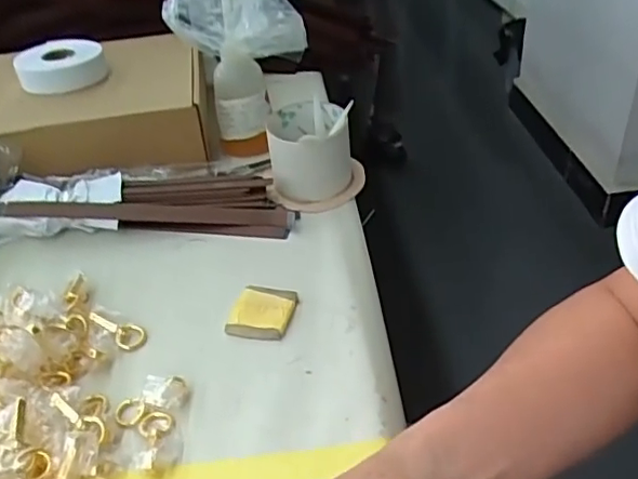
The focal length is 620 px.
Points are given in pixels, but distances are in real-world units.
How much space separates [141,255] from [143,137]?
137 millimetres

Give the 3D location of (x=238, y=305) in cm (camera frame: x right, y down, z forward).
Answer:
(-6.4, 5.2, 49.3)

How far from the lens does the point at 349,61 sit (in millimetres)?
1008

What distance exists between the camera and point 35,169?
642 millimetres

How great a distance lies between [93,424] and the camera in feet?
1.317

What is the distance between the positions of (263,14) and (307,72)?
0.288 m

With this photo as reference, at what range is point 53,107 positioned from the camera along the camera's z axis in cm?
71.2

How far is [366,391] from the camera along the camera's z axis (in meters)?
0.420

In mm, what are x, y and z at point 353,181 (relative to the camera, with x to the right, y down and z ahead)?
(35, -60, 644)

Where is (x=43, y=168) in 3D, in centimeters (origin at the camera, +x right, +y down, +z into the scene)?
(-28.4, -7.4, 64.3)

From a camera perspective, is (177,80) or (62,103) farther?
(177,80)

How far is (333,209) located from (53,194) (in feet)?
0.878

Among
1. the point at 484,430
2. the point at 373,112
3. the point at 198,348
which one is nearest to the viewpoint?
the point at 484,430

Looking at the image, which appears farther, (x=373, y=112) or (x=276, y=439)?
(x=373, y=112)

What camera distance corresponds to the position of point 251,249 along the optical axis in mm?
573

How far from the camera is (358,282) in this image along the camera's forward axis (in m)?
0.521

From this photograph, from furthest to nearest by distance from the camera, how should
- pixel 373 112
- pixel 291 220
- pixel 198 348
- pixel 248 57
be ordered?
pixel 373 112 > pixel 248 57 > pixel 291 220 > pixel 198 348

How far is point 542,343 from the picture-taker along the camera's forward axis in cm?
36.7

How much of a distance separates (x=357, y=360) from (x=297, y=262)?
127 mm

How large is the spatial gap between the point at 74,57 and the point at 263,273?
0.372m

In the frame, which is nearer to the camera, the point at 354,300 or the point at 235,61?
the point at 354,300

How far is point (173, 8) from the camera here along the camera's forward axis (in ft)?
2.095

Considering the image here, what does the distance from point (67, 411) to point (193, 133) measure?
1.059ft
